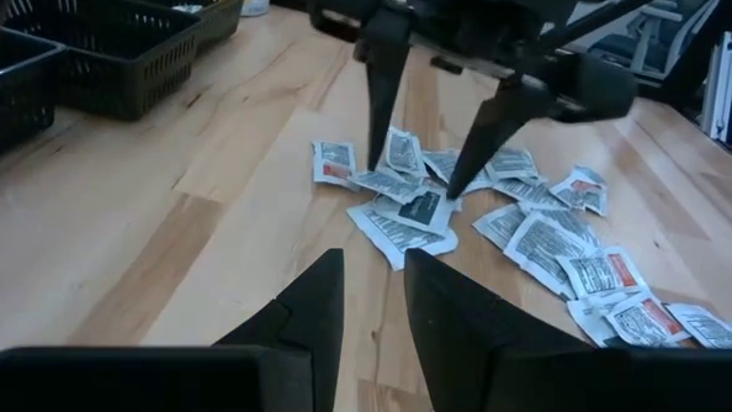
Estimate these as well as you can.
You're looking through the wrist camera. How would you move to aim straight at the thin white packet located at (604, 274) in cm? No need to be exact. Jog 15 cm right and 7 cm down.
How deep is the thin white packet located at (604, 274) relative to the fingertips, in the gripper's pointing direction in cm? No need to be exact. Roughly 12 cm.
